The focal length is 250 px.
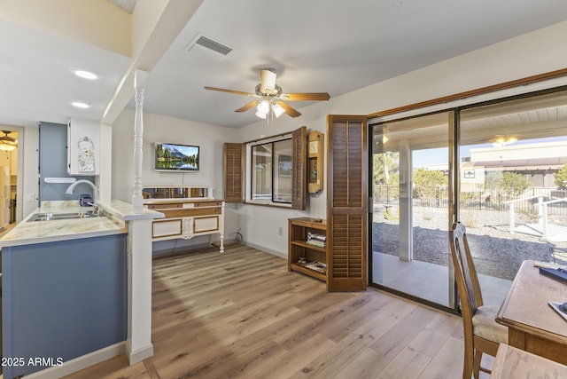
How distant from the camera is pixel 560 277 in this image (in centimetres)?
131

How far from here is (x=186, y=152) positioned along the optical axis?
181 inches

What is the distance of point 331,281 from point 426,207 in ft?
4.45

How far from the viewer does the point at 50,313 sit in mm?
1589

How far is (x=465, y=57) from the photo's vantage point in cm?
229

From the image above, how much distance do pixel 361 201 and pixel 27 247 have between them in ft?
9.58

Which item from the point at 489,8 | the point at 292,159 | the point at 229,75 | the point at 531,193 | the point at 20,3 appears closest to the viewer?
the point at 20,3

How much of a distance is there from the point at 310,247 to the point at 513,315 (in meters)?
2.50

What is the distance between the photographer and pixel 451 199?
247 centimetres

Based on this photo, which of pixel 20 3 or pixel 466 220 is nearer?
pixel 20 3

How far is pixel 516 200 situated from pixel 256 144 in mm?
3909

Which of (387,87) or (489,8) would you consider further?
(387,87)

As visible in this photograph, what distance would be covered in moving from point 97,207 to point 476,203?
4284 millimetres

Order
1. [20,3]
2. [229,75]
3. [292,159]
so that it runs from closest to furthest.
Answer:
[20,3] < [229,75] < [292,159]

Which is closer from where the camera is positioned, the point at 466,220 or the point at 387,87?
the point at 466,220

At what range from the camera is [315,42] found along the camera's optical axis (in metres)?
2.12

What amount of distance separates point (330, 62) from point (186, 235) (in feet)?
11.1

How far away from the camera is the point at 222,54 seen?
2303 millimetres

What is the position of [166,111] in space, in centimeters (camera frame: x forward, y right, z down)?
(413, -196, -131)

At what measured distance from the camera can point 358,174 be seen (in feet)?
9.73

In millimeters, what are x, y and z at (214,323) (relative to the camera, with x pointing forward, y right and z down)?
(2213, -618, 1204)

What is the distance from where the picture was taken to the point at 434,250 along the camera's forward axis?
8.68 feet

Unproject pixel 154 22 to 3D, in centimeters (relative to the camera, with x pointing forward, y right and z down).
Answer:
(139, -73, -94)
